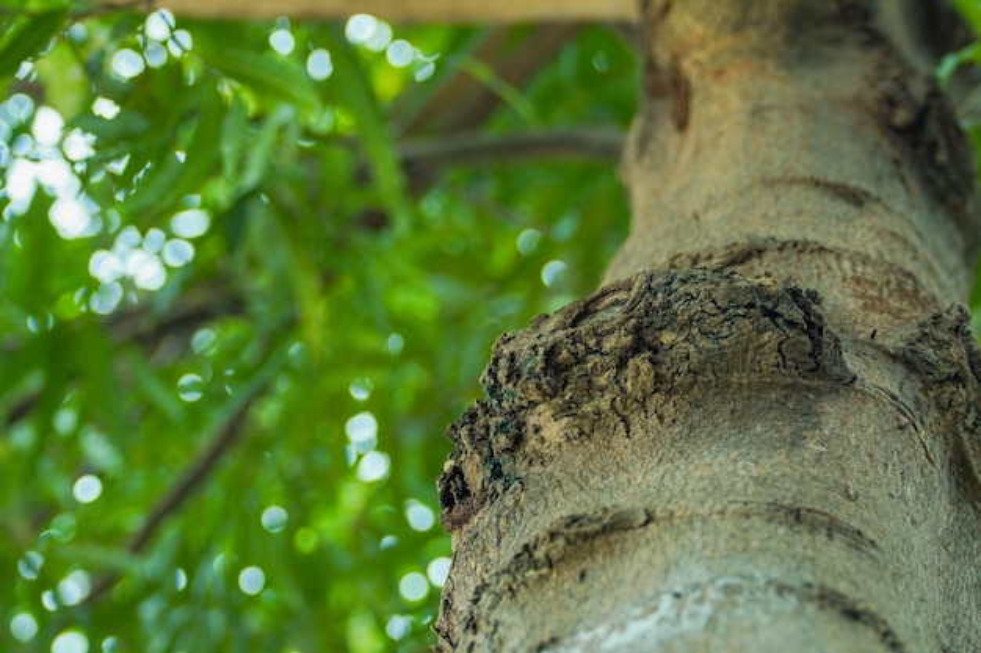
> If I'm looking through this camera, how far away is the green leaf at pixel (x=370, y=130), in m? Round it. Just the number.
1.34
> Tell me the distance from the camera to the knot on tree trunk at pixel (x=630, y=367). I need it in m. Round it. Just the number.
0.88
